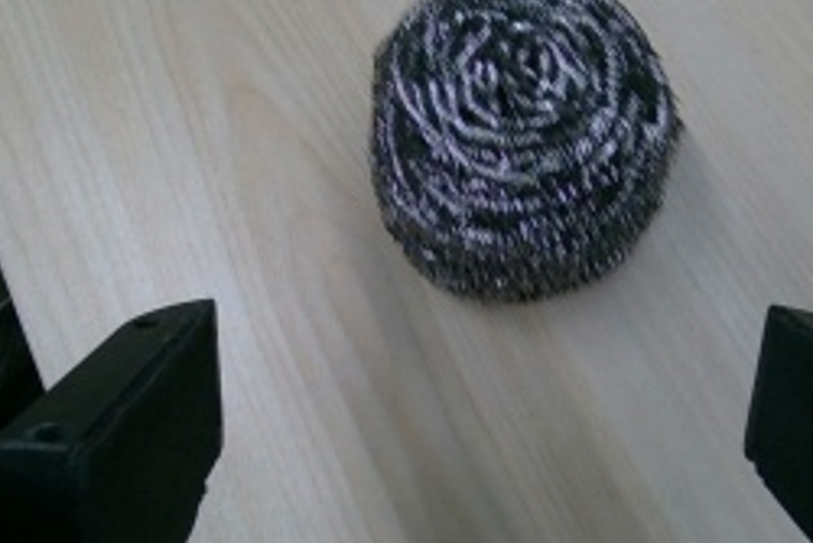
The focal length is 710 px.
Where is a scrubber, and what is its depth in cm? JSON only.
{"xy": [525, 125], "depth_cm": 12.2}
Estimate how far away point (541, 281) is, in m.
0.134
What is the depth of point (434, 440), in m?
0.149
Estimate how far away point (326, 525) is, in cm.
14.6
